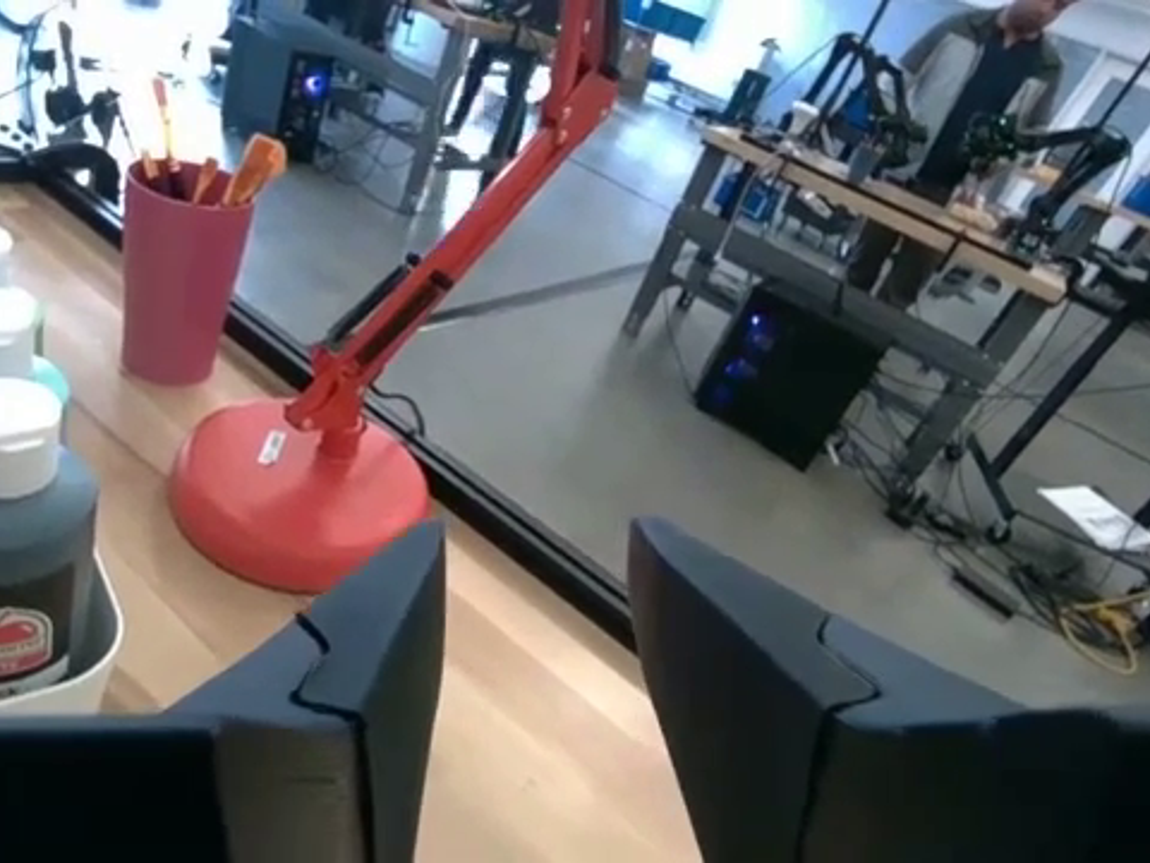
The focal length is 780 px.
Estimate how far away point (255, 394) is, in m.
0.54
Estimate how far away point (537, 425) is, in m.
2.32
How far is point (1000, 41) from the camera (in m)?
2.69
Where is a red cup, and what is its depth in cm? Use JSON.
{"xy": [183, 238], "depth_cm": 46.0}
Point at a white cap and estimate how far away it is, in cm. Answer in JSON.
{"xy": [1, 408], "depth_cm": 20.6}
